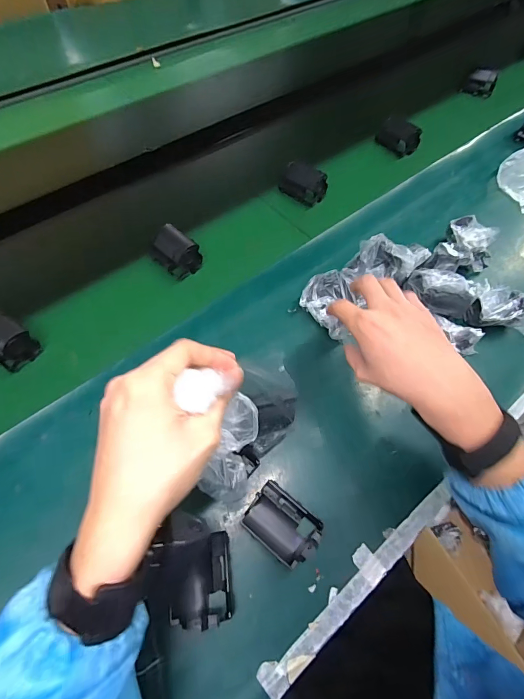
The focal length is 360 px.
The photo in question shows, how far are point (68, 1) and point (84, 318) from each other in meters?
1.073

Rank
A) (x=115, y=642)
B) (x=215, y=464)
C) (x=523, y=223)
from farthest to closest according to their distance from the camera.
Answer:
(x=523, y=223)
(x=215, y=464)
(x=115, y=642)

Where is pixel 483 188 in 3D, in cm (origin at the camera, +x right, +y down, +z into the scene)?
(39.1, -28.5, 63.2)

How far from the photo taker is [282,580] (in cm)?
34.7

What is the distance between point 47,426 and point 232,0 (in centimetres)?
146.9

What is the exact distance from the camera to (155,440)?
8.56 inches

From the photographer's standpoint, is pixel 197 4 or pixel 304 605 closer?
pixel 304 605

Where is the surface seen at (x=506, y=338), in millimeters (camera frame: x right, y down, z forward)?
(337, -15, 493)

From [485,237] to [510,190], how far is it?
179 mm

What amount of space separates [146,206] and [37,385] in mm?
365

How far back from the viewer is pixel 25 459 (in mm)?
376

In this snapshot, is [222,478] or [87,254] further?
[87,254]

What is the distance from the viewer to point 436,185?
0.620 m

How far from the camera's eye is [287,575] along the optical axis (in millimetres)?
349

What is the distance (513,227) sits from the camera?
0.573 m

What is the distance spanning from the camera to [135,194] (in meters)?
0.621

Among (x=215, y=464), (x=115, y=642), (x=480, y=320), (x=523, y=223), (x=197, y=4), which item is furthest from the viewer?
(x=197, y=4)

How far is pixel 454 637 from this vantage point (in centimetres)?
43.2

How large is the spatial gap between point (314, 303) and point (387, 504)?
9.75 inches

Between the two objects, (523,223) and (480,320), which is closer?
(480,320)

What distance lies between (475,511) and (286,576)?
0.599 feet

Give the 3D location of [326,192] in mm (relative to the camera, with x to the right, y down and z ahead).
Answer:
(106, -261, 594)

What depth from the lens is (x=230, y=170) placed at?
2.201 feet
